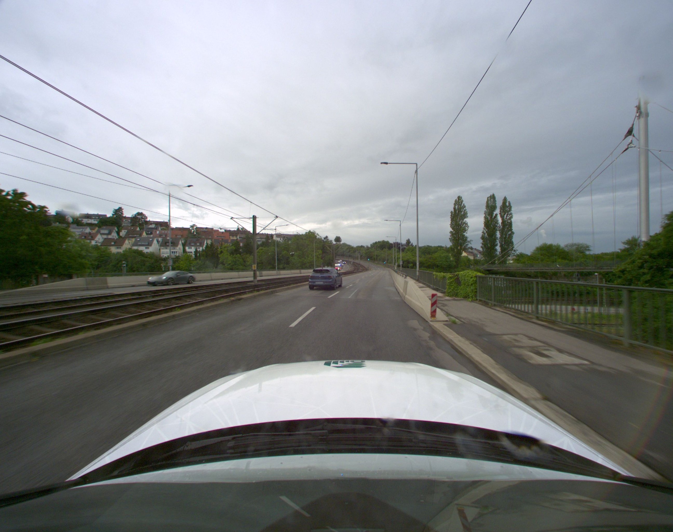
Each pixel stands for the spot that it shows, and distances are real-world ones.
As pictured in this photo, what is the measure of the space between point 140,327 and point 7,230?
26401mm

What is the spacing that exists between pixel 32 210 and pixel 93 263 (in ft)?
27.3

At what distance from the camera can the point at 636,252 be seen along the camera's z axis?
15.2m

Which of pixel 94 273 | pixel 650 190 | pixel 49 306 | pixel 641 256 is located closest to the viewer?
pixel 49 306

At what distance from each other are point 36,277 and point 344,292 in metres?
24.1

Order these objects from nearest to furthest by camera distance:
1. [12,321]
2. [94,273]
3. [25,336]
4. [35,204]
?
[25,336]
[12,321]
[35,204]
[94,273]

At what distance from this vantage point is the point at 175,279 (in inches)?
914

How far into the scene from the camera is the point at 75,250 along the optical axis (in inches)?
871

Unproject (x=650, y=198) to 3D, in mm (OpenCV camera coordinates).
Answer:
(58682, -12394, 47766)

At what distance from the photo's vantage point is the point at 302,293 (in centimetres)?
1368

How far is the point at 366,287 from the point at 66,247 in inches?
1069

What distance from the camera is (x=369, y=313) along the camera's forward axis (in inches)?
319

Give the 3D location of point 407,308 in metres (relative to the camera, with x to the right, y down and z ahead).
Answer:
(2.40, 1.57, 9.08)

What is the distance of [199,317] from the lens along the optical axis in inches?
293

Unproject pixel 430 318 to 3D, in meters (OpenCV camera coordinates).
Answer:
(2.39, 1.42, 6.74)

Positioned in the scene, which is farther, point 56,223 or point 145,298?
point 56,223

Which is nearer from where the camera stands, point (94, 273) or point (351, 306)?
point (351, 306)

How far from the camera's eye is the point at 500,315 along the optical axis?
6879 mm

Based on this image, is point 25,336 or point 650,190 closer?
point 25,336

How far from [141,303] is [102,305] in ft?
4.31

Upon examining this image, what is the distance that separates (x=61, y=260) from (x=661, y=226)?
39529 millimetres

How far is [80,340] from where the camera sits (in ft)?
15.3

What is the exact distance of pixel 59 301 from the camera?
1033 cm
